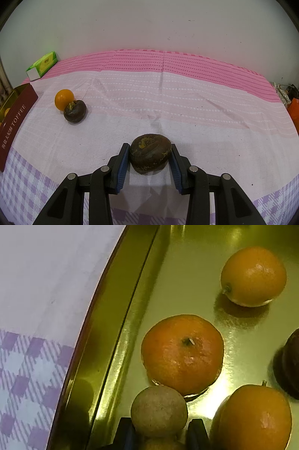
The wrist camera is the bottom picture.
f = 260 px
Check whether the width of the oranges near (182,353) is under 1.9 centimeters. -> No
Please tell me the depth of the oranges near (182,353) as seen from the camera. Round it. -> 11 centimeters
